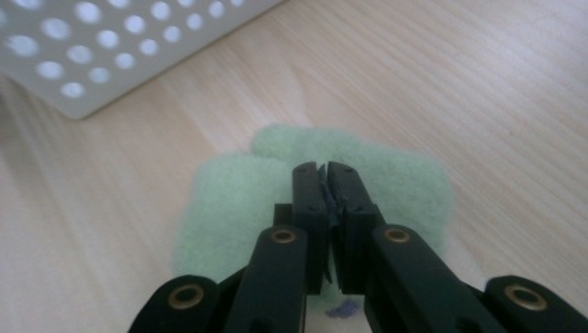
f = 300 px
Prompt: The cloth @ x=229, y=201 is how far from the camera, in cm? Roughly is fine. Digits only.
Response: 14

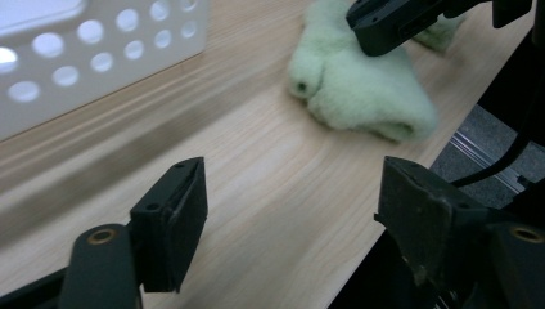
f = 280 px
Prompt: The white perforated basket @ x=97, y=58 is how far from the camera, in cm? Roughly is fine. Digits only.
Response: 12

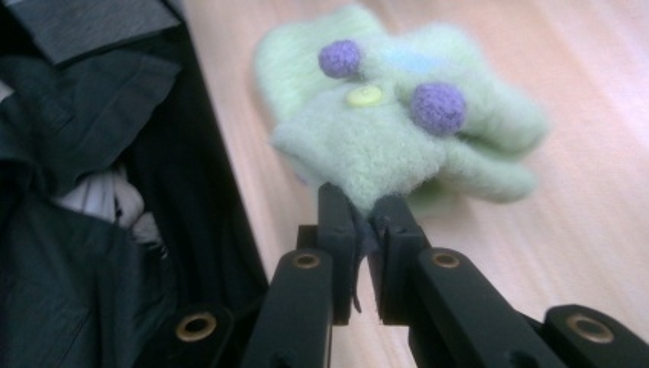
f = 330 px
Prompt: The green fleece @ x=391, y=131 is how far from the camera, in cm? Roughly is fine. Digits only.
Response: 9

